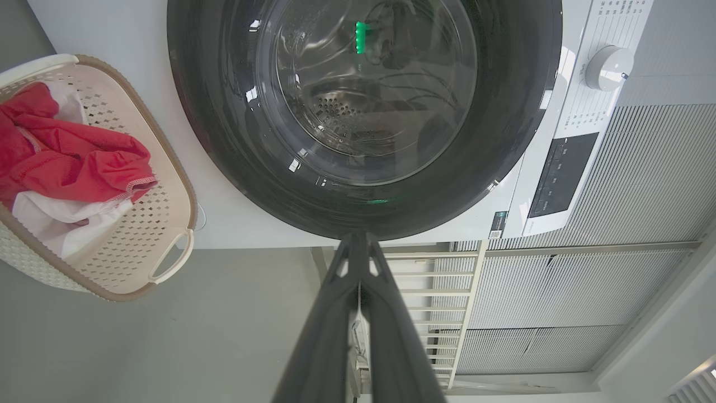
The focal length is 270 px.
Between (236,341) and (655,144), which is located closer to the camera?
(236,341)

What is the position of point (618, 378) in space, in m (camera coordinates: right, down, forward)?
(2.387, 1.488, 2.388)

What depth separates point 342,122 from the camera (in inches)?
17.64

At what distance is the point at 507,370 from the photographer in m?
2.75

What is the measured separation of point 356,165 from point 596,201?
180.2cm

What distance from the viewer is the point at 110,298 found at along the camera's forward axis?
33.8 centimetres

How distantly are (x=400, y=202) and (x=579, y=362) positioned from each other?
3.36 metres

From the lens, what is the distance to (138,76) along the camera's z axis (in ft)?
1.26

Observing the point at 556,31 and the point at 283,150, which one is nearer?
the point at 556,31

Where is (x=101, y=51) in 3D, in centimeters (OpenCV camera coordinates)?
(-37.1, -23.9, 36.6)

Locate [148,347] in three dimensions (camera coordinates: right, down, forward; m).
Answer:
(-0.434, 0.269, 0.542)

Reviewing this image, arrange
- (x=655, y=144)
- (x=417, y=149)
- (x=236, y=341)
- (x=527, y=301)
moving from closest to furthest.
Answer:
(x=417, y=149), (x=236, y=341), (x=655, y=144), (x=527, y=301)

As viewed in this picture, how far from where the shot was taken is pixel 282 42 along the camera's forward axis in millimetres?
383

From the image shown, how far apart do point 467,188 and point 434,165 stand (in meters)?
0.06

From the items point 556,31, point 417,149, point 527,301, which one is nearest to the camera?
point 556,31

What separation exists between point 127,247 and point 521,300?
2.44 metres

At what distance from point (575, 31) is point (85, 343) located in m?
0.86

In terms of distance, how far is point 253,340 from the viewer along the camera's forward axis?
0.98 m

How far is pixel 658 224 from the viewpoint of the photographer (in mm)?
1652

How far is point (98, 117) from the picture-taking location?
1.275ft

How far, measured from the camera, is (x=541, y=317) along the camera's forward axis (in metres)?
2.23

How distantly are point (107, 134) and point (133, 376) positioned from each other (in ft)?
1.49
